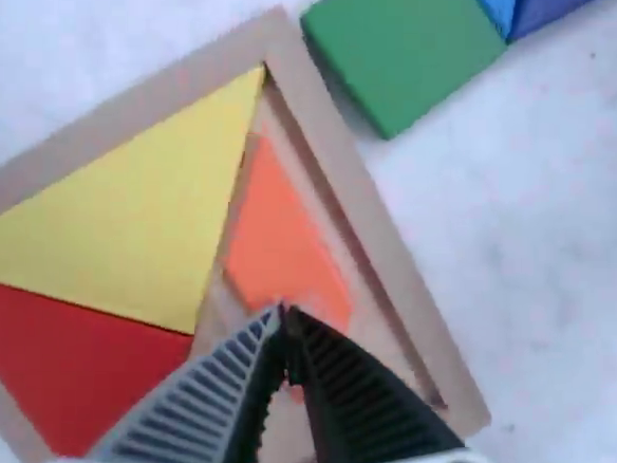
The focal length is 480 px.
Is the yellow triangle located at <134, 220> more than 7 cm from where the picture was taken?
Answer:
Yes
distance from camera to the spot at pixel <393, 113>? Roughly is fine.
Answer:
11 cm
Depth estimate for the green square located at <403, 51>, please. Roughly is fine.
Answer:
11 cm
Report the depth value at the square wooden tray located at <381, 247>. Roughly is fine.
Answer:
12 cm
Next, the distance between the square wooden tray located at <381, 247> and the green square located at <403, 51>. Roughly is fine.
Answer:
5 cm
